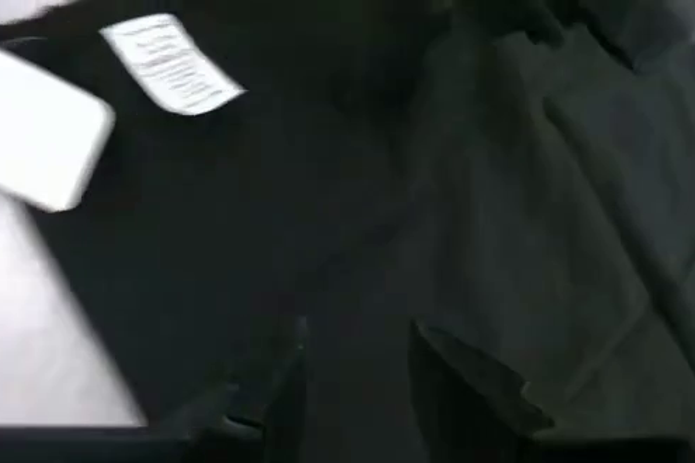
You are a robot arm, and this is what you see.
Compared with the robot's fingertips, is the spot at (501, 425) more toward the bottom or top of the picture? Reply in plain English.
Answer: The spot at (501, 425) is nearer the bottom of the picture than the robot's fingertips.
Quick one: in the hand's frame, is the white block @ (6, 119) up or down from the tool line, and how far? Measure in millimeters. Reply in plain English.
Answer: You'd move 46 millimeters up.
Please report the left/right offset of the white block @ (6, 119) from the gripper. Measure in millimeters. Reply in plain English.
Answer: Roughly 110 millimeters left.
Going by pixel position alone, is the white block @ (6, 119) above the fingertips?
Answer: Yes.
